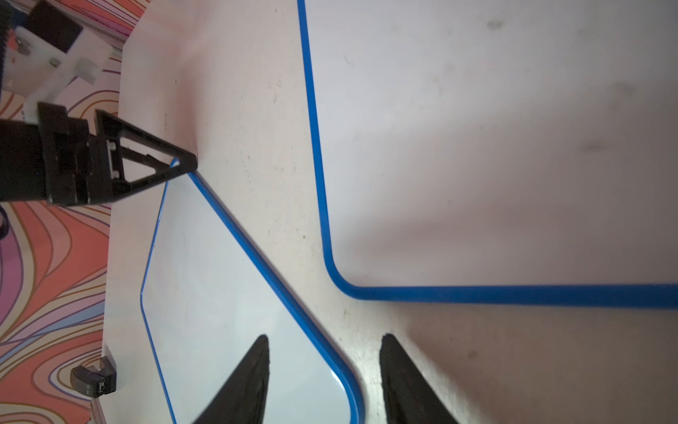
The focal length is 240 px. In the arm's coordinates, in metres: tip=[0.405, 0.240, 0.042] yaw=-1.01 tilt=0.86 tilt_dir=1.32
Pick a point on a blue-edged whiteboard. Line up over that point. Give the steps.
Blue-edged whiteboard: pixel (493, 115)
Where the gripper would land: (369, 326)
Offset right in the image ≈ 0.057 m
Offset up in the image ≈ 0.083 m
Image right, in the arm's axes = (cos(yaw), sin(yaw)) = (cos(-1.01), sin(-1.01)) = (0.532, -0.847)
Image up, in the arm's axes = (-sin(yaw), cos(yaw)) = (0.847, 0.532)
Move = offset right × image right + offset up × image up = 0.057 × (0.532, -0.847) + 0.083 × (0.847, 0.532) = (0.101, -0.004) m
New position = tip + move = (0.405, 0.240) + (0.101, -0.004) = (0.506, 0.236) m
Distance to move = √(0.101² + (-0.004)²) = 0.101 m
Lined up before moving (within 0.02 m)? 0.101 ≥ 0.02, so no
